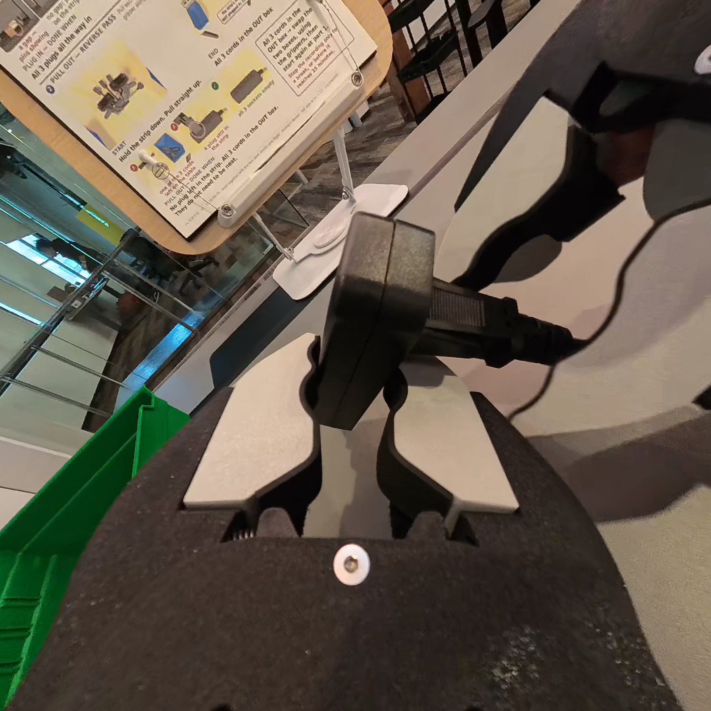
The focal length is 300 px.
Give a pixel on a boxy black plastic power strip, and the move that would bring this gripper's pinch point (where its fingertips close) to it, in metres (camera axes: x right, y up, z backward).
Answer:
(375, 319), offset (0.006, 0.000, 0.071)

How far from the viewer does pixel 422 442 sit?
3.00 inches

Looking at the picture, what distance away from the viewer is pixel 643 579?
120mm

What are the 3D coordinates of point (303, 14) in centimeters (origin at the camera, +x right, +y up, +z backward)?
(-5.2, 34.0, -29.7)

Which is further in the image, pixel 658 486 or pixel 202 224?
pixel 202 224

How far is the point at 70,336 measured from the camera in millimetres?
3925

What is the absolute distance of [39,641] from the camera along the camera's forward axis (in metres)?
0.247

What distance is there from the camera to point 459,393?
0.092 meters

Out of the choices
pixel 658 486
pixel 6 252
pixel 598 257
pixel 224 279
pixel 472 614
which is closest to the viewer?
pixel 472 614

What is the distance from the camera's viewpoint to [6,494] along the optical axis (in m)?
2.312

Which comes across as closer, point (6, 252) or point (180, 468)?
point (180, 468)

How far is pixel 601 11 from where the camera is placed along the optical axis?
0.077m

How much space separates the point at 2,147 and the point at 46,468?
435.9 centimetres

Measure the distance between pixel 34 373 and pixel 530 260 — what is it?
4.467 meters

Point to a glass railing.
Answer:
(115,307)

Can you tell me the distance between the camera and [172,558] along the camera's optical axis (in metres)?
0.053

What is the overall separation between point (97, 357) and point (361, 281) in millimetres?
5292

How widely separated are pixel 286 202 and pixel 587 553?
156.25 inches

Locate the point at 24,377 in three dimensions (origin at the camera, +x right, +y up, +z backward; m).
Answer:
(-3.231, -0.215, -2.913)
